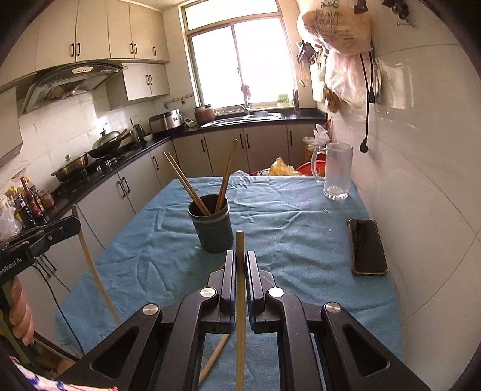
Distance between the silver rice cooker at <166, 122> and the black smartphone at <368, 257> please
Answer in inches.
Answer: 71.9 in
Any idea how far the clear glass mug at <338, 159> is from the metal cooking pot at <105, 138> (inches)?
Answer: 60.7 in
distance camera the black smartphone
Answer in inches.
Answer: 11.4 in
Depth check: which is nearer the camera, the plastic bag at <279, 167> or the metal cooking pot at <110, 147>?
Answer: the plastic bag
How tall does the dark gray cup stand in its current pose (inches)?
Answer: 3.7 in
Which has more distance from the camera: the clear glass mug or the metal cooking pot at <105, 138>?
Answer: the metal cooking pot
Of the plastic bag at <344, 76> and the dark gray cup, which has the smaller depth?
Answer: the dark gray cup
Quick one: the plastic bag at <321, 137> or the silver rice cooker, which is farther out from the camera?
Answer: the silver rice cooker
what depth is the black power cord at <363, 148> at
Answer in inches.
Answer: 22.2 in
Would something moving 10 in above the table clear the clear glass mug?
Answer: yes
